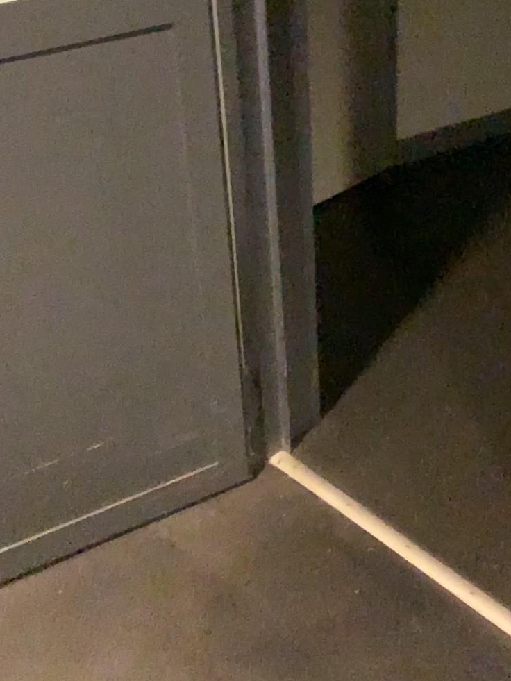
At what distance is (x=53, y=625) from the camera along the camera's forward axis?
196cm

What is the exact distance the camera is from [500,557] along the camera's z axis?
2.01m

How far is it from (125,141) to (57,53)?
7.4 inches

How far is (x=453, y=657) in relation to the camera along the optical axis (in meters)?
1.85

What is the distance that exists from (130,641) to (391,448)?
660 mm

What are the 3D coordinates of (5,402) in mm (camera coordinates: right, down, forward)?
(-410, 99, 1847)

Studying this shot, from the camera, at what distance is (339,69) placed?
9.92 ft

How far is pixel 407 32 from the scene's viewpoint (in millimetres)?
3075

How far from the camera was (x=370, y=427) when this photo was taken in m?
2.33

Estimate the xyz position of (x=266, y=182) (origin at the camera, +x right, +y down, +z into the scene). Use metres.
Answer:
(0.02, -0.28, 1.96)

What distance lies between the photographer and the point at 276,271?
2.08 meters

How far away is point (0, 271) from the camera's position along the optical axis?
172 cm

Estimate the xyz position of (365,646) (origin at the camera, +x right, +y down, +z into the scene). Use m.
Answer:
(0.18, 0.50, 1.88)

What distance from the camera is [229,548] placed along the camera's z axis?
2079 mm
